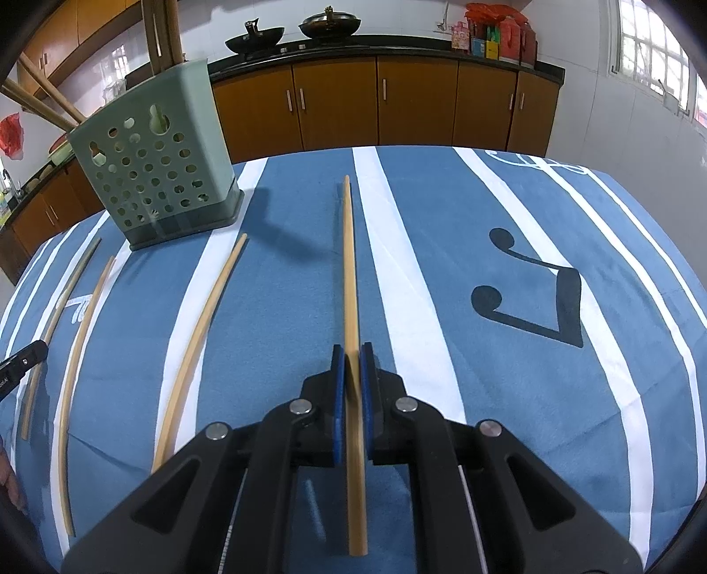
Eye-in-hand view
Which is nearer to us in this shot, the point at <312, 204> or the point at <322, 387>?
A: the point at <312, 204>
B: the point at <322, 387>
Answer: B: the point at <322, 387>
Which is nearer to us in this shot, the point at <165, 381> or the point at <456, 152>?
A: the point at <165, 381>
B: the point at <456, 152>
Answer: A: the point at <165, 381>
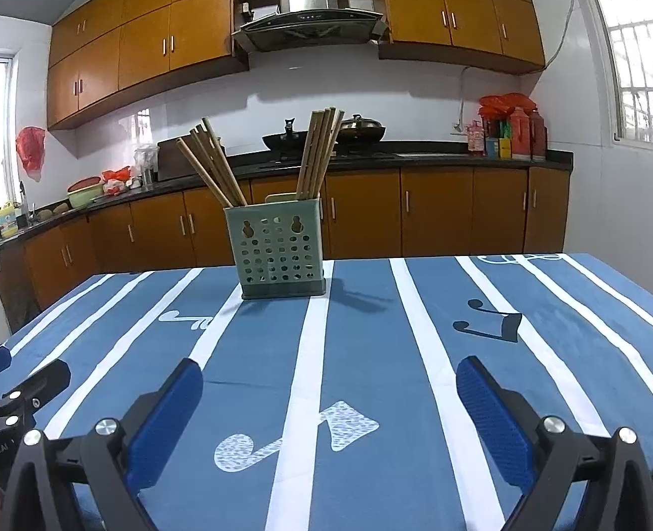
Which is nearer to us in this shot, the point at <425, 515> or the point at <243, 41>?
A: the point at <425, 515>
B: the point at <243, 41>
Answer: A: the point at <425, 515>
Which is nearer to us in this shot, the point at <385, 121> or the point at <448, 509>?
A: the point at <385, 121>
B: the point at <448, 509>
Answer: B: the point at <448, 509>
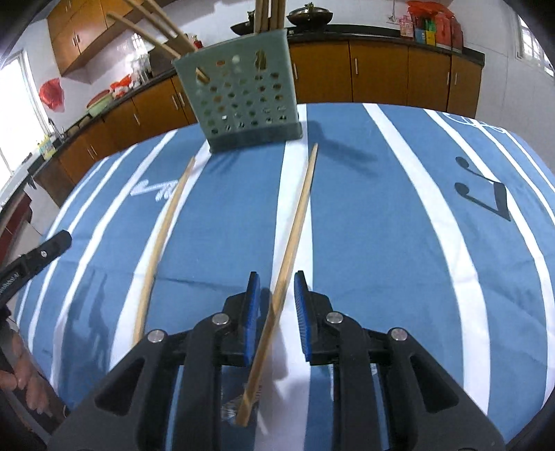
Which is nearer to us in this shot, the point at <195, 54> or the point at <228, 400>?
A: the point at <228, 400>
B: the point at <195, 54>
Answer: A: the point at <228, 400>
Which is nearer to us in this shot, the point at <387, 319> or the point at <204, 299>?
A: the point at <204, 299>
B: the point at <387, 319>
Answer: B: the point at <387, 319>
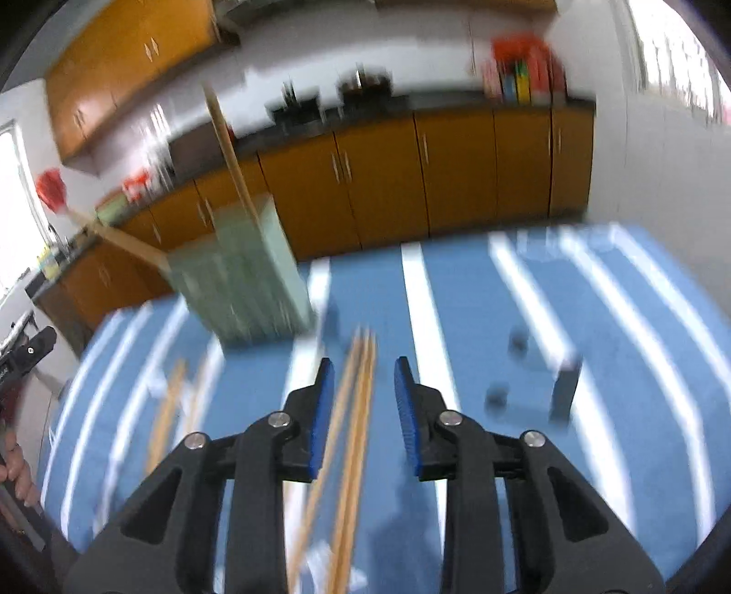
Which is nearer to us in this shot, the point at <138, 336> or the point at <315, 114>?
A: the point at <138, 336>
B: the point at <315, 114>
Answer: A: the point at <138, 336>
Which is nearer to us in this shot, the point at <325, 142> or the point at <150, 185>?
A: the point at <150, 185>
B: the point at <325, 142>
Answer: B: the point at <325, 142>
